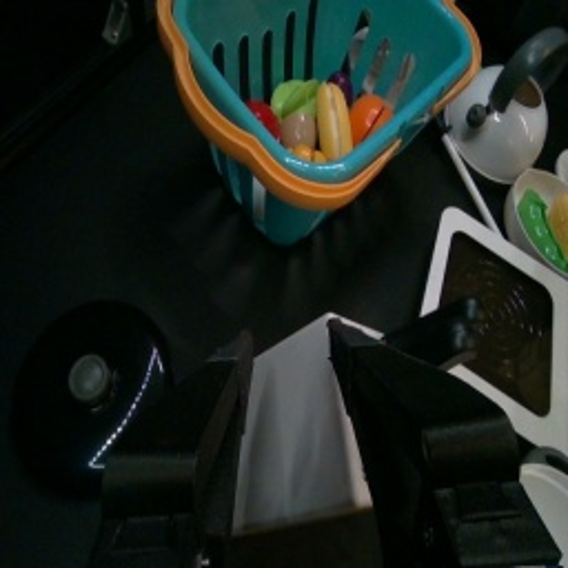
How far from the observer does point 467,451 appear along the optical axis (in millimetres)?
71

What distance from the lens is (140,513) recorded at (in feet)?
0.225

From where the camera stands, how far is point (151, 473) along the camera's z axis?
6.9 centimetres

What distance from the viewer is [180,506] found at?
69mm

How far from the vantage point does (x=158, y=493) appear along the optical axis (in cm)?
6.9

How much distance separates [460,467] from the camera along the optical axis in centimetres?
7.1

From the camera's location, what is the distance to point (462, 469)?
7.1 cm
